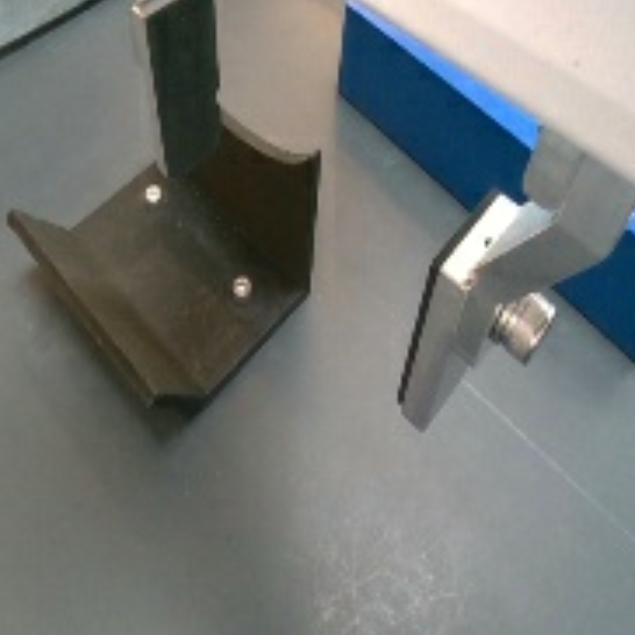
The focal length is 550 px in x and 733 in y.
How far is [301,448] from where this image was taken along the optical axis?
0.260m

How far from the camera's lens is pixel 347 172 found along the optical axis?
1.159 feet

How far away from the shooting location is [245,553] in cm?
23.4

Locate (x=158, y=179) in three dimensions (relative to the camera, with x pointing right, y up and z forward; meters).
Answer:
(-0.097, 0.063, 0.327)

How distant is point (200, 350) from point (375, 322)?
9.4cm

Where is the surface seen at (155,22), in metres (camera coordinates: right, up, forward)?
(-0.042, 0.057, 0.140)

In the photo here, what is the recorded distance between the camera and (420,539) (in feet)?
0.802

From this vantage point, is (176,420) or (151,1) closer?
(151,1)

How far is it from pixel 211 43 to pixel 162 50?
17 mm

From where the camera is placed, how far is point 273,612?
22.3cm

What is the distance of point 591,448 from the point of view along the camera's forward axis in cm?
27.4

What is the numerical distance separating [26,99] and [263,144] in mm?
206

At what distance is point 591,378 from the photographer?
0.294 m

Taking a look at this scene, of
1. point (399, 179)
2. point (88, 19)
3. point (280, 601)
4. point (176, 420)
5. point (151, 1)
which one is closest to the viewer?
point (151, 1)

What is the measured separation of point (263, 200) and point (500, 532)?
166 mm

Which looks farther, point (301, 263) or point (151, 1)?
point (301, 263)

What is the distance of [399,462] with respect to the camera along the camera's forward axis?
0.857 ft

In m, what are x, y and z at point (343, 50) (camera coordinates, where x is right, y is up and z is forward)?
(0.017, 0.133, 0.372)

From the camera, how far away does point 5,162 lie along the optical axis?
33.5 centimetres

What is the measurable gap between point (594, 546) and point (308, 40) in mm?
316

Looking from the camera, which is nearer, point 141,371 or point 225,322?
point 141,371

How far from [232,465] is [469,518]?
11.1cm

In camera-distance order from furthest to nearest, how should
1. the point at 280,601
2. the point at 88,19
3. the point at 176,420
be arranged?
the point at 88,19 > the point at 176,420 > the point at 280,601
